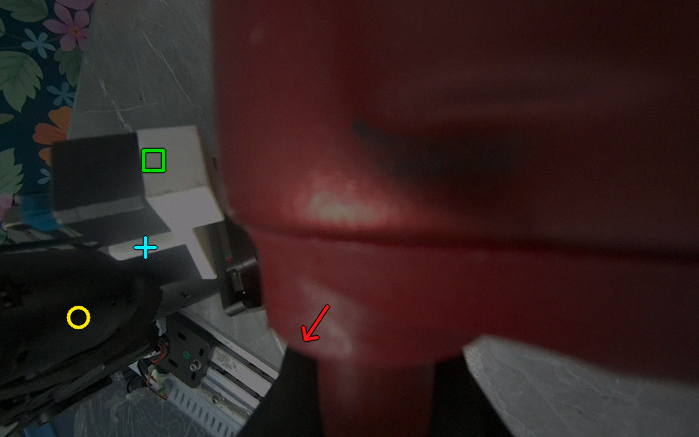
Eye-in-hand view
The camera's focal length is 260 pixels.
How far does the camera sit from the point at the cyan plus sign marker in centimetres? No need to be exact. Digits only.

12

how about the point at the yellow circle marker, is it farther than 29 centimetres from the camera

no

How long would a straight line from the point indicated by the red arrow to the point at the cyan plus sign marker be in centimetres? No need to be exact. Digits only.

10

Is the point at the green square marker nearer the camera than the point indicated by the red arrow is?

no

